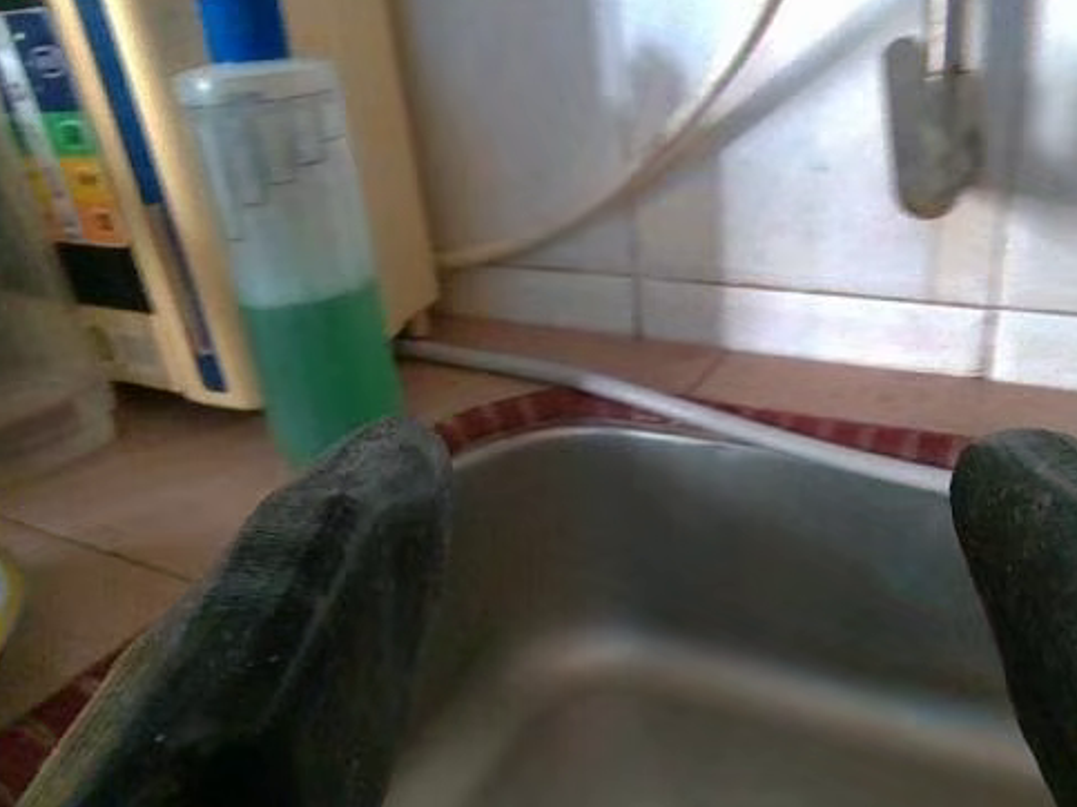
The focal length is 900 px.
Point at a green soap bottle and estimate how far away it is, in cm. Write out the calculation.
Location: (262, 105)
Edges: (220, 224), (358, 185)
Span in pixels = sqrt((358 - 220)^2 + (224 - 185)^2) = 143 px
Real span ≈ 5.5 cm
Distance from the camera = focal length * real span / span in pixels = 900 * 5.5 / 143 = 34.6 cm
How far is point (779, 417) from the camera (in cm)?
41.4
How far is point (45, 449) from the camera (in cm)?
41.7
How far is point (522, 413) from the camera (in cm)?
44.9
